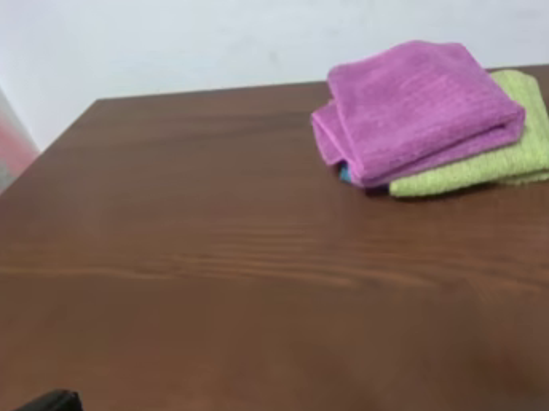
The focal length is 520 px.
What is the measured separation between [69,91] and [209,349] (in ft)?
2.109

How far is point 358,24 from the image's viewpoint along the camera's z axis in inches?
25.98

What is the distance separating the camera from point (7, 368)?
1.368 ft

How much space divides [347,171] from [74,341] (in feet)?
0.908

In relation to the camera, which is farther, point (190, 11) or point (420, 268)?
point (190, 11)

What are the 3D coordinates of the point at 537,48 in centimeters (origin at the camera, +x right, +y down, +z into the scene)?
(31.5, -18.9, 60.7)

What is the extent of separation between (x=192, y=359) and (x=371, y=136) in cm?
22.8

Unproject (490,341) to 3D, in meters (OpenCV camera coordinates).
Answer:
(0.142, 0.090, 0.326)

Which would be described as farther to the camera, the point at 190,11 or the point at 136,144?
the point at 190,11

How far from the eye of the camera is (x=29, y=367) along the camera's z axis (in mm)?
413

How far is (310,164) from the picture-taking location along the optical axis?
0.538 metres

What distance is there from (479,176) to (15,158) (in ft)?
2.700

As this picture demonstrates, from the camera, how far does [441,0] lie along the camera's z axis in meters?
0.611

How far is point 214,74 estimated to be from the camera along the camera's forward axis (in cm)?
77.2

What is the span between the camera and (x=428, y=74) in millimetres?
445

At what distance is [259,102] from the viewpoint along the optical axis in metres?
0.680

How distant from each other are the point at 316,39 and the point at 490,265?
0.423 meters

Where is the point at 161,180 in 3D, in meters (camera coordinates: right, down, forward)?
(-0.122, -0.027, 0.585)

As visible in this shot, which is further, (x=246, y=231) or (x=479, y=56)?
(x=479, y=56)

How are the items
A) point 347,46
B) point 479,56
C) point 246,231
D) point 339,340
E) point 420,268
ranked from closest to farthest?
1. point 339,340
2. point 420,268
3. point 246,231
4. point 479,56
5. point 347,46

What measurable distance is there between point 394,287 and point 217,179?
9.84 inches

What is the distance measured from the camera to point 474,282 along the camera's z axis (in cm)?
36.7

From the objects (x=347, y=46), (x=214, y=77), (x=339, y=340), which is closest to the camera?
(x=339, y=340)
